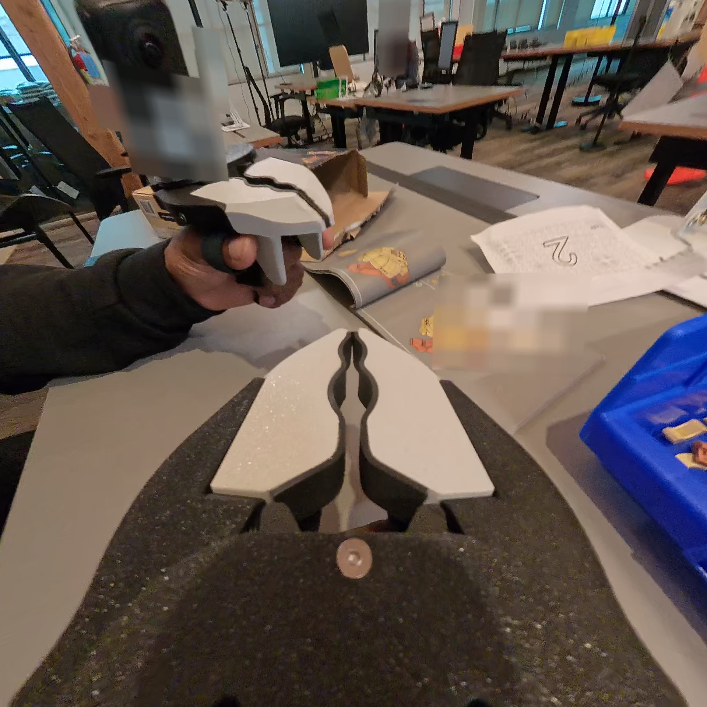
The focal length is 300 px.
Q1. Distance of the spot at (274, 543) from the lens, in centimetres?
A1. Approximately 5.1 cm.

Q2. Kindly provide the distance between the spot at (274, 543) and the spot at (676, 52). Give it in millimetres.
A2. Approximately 4934 mm.

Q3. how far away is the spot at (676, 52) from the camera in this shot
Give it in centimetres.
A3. Approximately 275.1 cm.

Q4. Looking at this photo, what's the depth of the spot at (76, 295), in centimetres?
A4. Approximately 25.8 cm.

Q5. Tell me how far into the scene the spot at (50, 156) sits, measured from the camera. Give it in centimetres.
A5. Approximately 339.6 cm.

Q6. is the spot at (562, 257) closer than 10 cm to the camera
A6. No.

